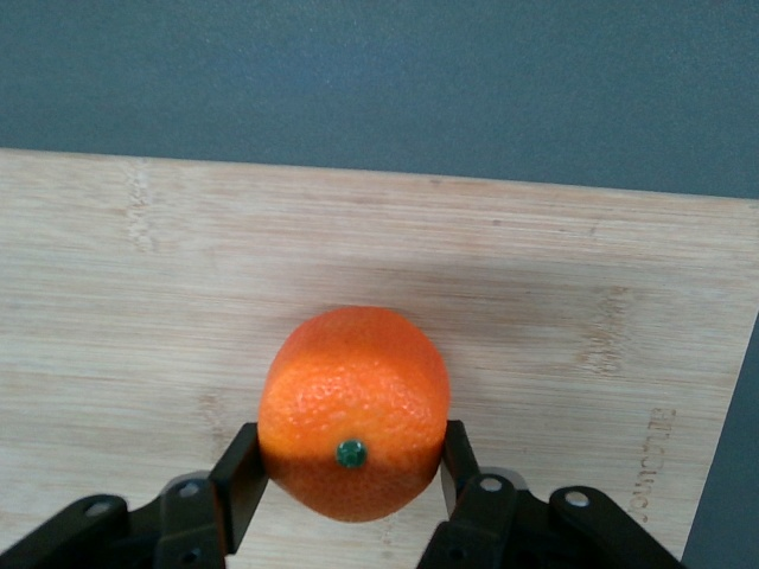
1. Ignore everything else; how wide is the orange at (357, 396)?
5.8 cm
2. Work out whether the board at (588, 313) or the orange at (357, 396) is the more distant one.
the board
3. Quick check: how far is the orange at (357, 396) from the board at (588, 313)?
9.9 cm
